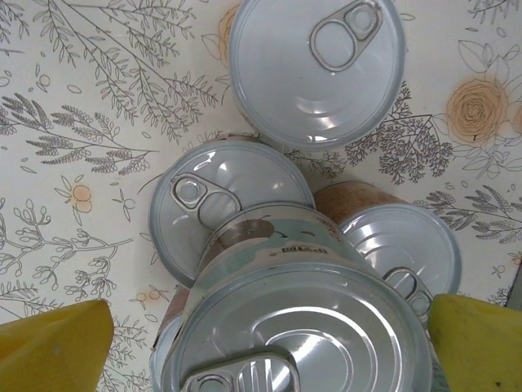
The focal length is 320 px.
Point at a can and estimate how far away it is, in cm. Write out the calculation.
Pixel: (316, 81)
Opposite edges: (231, 75), (401, 75)
Apparent size = 401 − 231 = 170 px
Real size ≈ 7.2 cm
Depth = focal length × real size / apparent size = 320 × 7.2 / 170 = 13.6 cm
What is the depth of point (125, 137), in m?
0.190
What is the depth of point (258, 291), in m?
0.082
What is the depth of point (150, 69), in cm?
18.3
